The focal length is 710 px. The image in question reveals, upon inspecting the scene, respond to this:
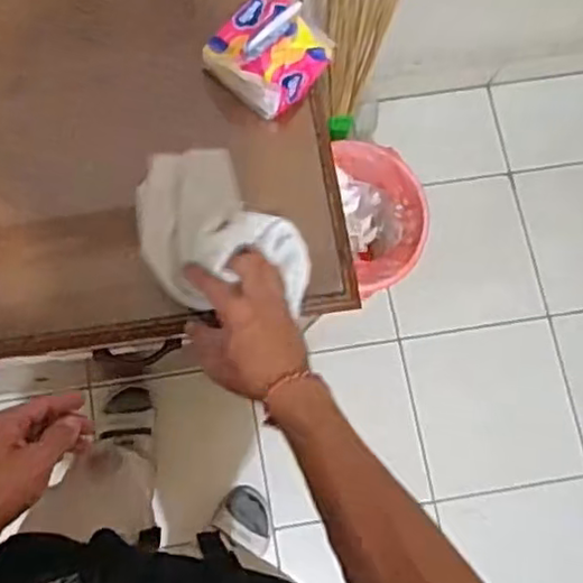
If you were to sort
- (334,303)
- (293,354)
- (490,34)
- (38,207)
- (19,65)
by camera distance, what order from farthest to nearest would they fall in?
(490,34) → (38,207) → (19,65) → (334,303) → (293,354)

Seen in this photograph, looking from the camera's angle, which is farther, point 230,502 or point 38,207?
point 230,502

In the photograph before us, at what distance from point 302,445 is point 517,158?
156.4 centimetres

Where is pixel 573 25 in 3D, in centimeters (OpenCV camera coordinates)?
(59.0, -56.6, 153.8)

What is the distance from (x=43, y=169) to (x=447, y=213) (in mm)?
957

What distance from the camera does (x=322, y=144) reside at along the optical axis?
2.396 feet

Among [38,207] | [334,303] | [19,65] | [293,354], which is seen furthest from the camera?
[38,207]

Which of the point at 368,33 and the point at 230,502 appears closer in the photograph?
the point at 368,33

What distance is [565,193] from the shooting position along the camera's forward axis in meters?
1.738

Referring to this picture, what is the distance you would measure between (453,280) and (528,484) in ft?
1.364

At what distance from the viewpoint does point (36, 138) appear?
830 millimetres

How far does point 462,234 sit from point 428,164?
0.171 m

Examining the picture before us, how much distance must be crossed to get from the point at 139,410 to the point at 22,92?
2.173 ft

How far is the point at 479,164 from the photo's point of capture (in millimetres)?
1541

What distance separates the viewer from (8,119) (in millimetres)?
808

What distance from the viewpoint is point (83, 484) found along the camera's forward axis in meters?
0.767

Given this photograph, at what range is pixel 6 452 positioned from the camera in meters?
0.506

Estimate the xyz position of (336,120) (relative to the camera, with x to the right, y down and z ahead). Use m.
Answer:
(0.080, -0.317, 1.310)

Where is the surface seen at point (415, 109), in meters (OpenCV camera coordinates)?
(0.265, -0.400, 1.566)

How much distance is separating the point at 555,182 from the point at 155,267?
1.348 m

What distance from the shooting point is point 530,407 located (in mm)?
1426

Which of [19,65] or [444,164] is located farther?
[444,164]

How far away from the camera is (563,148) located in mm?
1842
